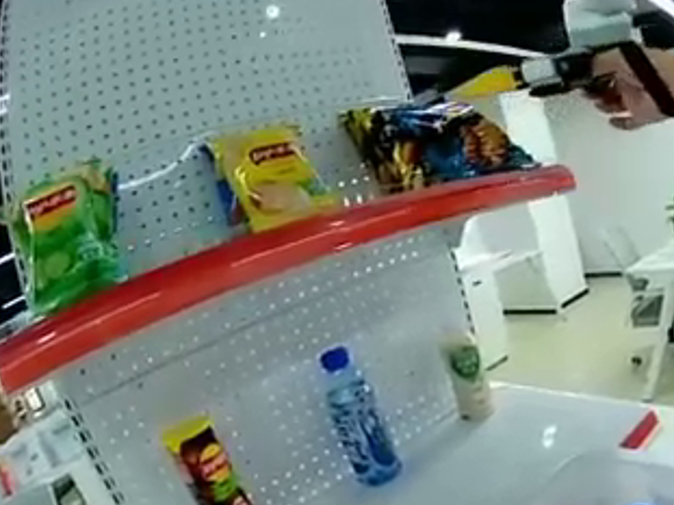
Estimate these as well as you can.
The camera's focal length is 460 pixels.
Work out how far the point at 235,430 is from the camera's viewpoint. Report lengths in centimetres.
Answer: It's 62.5 cm away.
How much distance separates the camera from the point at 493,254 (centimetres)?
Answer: Maybe 435.9 cm.
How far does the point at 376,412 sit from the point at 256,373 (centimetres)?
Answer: The distance is about 18.6 cm.
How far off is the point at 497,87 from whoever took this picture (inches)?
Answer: That's 16.8 in.
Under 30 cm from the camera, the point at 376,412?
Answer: no
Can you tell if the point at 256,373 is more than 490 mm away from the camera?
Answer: yes
